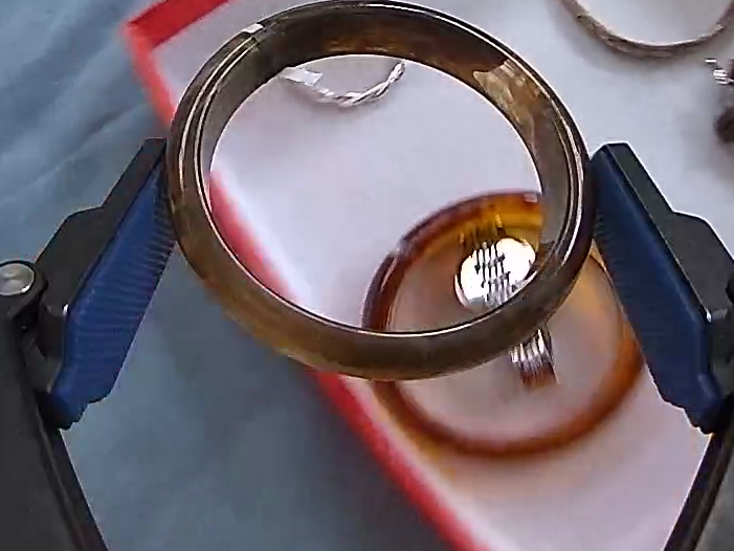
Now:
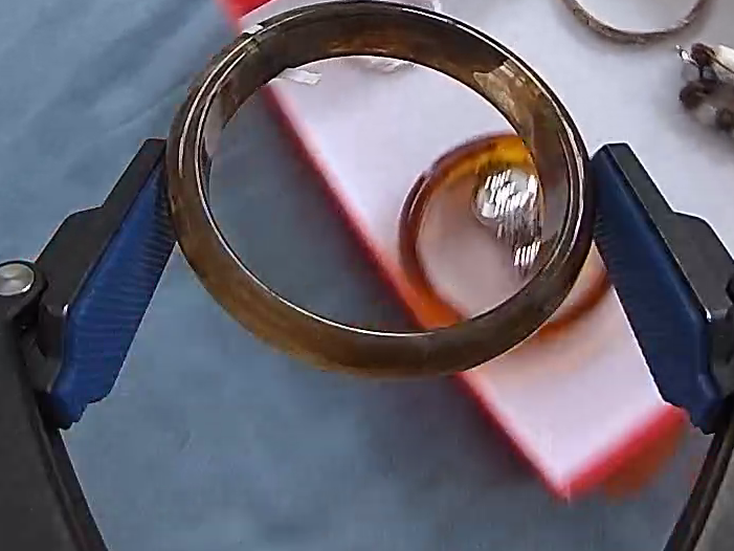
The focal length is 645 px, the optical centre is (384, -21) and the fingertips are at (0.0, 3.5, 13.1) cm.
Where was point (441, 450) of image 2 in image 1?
out of view
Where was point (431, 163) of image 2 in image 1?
[403, 239]
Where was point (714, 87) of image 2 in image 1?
out of view
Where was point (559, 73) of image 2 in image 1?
[562, 81]
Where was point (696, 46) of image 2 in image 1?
out of view
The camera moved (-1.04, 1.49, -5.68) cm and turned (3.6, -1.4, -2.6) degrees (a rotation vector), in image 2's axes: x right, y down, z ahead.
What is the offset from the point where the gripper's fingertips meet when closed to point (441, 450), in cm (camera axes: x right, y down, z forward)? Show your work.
Match in image 1: out of view, so can't triangulate
Estimated depth ≈ 15.5 cm
Right of the camera ≈ 1.7 cm
Down from the camera ≈ 14.1 cm
From the fingertips = (right, down, depth) − fingertips = (1.7, 14.1, 15.5) − (0.0, 3.5, 13.1) = (1.7, 10.6, 2.4) cm
Would closing now pinch that exact spot? no
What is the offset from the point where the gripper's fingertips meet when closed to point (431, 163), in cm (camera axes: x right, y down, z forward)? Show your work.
Match in image 1: (403, 239)
Lens distortion: significant, but it mostly cancels in the depth
Without the rotation = (403, 239) rotated by (-3.6, 1.4, 2.6) degrees = (406, 289)
Parallax in y = 289 − 163 = 126 px
Pixels from centre = 289 − (-21) = 310 px
Depth = (focal length × move down − pixels from centre × move ahead) / parallax = (645 × 1.49 − 310 × (-5.68)) / 126 = (961.05 − (-1760.8)) / 126 = 2721.85 / 126 = 21.6 cm
Right of the camera ≈ 1.6 cm
Down from the camera ≈ 6.4 cm
From the fingertips = (right, down, depth) − fingertips = (1.6, 6.4, 21.6) − (0.0, 3.5, 13.1) = (1.6, 2.9, 8.5) cm
Would closing now pinch that exact spot? no
